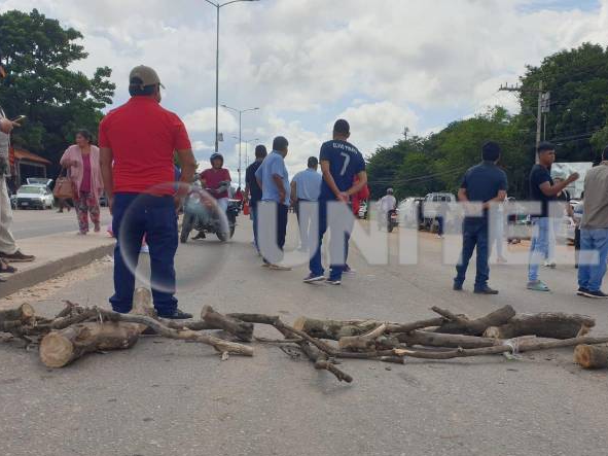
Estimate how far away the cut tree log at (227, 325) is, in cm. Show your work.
Endpoints: (201, 311), (253, 335)
Real span ≈ 37.7 cm
Apparent span = √((253 − 201)² + (335 − 311)²) = 57 px
Focal length ≈ 590 px
Depth = focal length × real span / apparent span = 590 × 37.7 / 57 = 390.2 cm
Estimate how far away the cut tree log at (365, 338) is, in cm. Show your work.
Endpoints: (337, 346), (386, 328)
Real span ≈ 33.4 cm
Apparent span = √((386 − 337)² + (346 − 328)²) = 52 px
Depth = focal length × real span / apparent span = 590 × 33.4 / 52 = 379.0 cm
